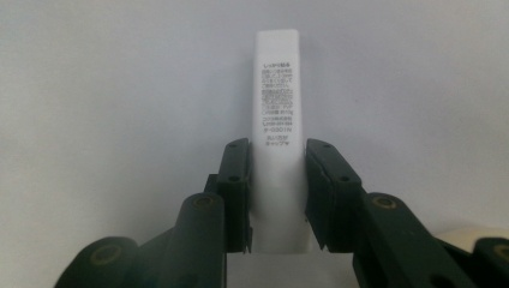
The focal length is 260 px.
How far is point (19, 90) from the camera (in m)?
0.126
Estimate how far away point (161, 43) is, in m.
0.130
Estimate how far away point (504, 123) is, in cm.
13.1
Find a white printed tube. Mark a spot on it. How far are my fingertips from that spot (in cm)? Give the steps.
Where the fingertips would meet: pixel (274, 158), depth ≈ 11.2 cm
White printed tube: pixel (281, 231), depth ≈ 8.3 cm
Forward = object depth − fingertip depth = 8.3 − 11.2 = -2.9 cm
Right of the fingertips ≈ 0.0 cm
Down from the fingertips ≈ 2.1 cm
Total distance = √(forward² + right² + down²) = √((-2.9)² + 0.0² + 2.1²) = 3.6 cm
